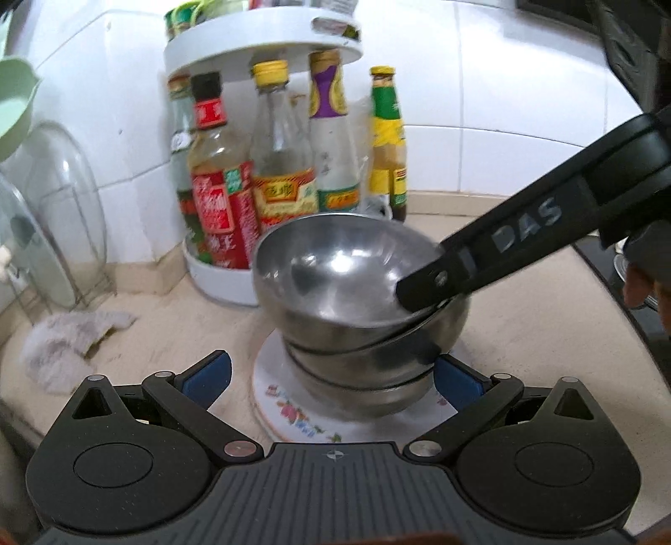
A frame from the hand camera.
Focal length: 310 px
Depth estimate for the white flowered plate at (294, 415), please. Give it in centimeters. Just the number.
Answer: 21.6
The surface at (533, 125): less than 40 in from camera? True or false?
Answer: True
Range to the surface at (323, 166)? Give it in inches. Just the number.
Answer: 12.7
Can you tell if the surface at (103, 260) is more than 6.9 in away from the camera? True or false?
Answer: True
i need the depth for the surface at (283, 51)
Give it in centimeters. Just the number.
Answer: 26.0
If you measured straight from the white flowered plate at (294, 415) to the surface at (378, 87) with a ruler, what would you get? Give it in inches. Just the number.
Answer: 17.7
